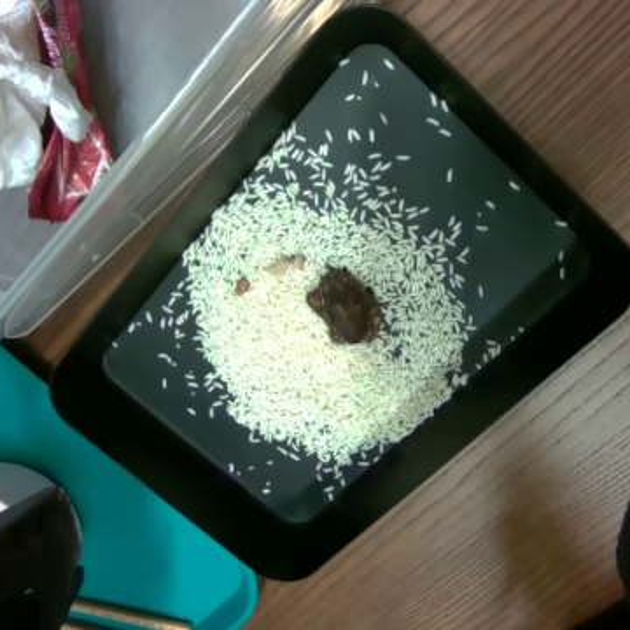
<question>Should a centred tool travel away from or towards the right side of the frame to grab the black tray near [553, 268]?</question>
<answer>towards</answer>
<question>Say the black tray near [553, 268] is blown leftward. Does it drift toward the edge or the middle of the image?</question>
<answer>the middle</answer>
